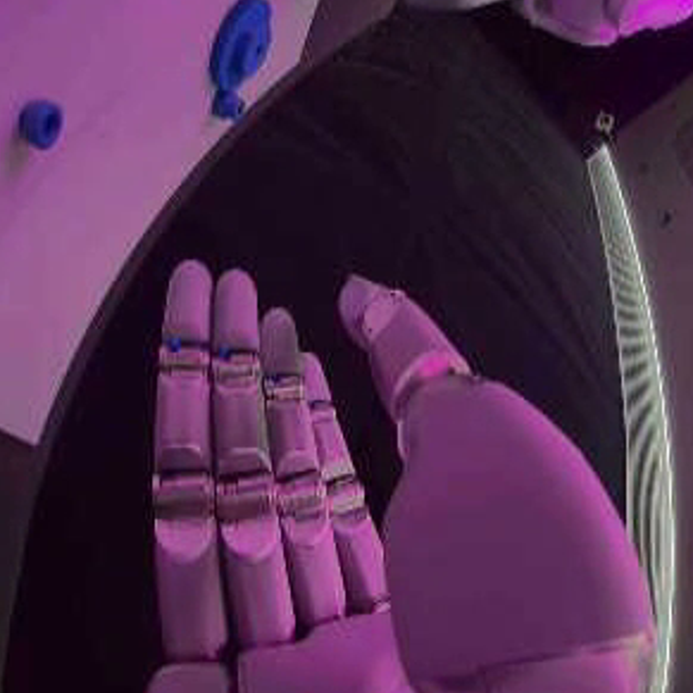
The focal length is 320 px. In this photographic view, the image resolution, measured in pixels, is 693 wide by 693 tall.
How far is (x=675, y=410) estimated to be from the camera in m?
1.066

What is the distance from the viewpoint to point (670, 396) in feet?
3.674

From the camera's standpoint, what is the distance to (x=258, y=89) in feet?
0.947

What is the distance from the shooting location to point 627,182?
1.861m

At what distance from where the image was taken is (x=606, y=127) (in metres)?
2.093

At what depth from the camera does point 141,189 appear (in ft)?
0.623

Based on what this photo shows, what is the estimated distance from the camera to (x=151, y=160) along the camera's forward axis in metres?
0.185

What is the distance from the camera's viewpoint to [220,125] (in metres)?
0.255
